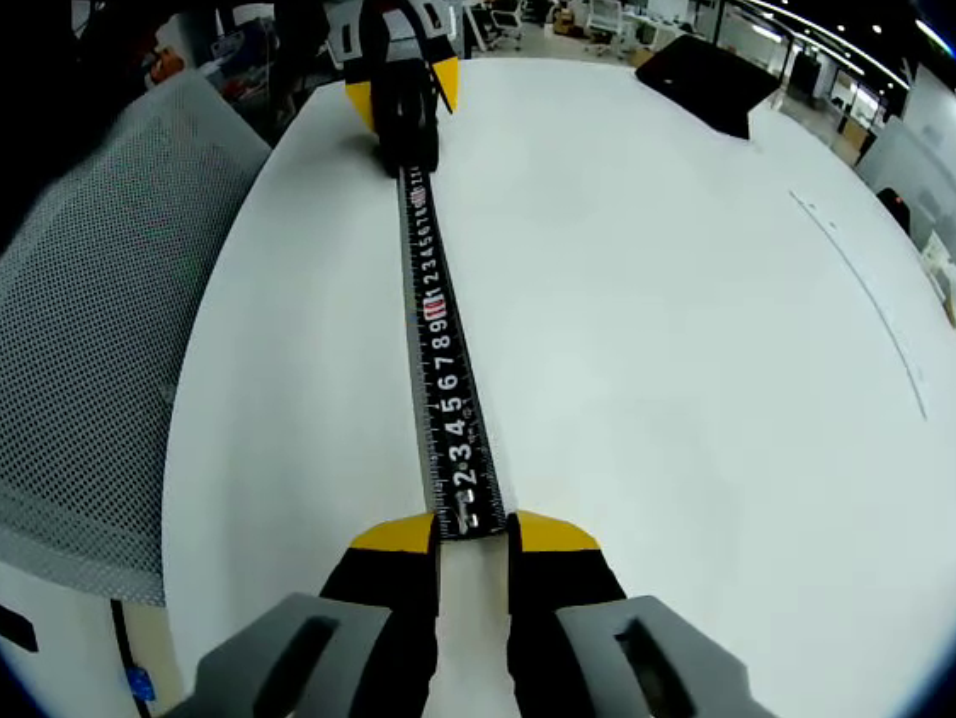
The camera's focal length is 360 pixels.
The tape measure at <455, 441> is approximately 3 centimeters in width.
